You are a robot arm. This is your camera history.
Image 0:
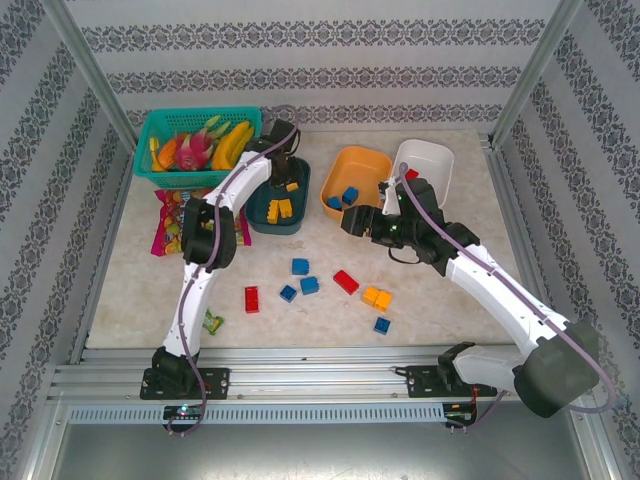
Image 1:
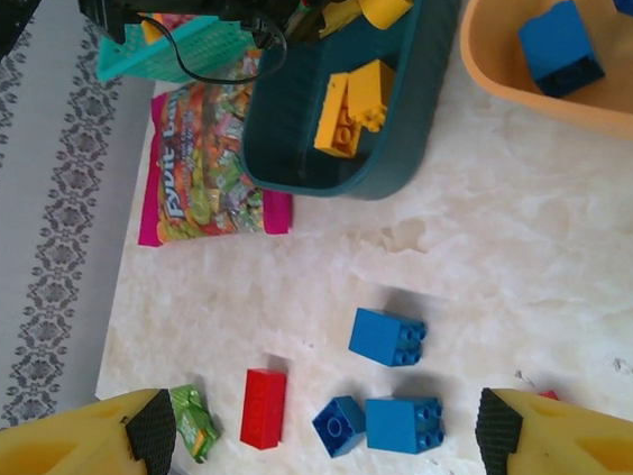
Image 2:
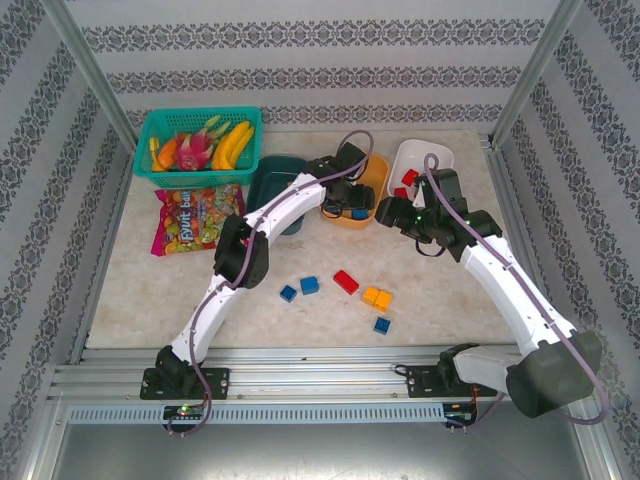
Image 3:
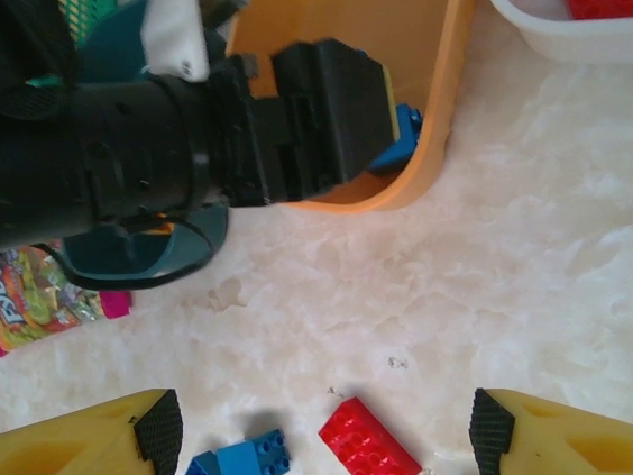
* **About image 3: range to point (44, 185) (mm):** 146
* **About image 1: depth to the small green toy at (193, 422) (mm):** 454
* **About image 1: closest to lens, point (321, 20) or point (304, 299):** point (321, 20)
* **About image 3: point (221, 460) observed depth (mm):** 326
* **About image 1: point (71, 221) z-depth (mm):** 695
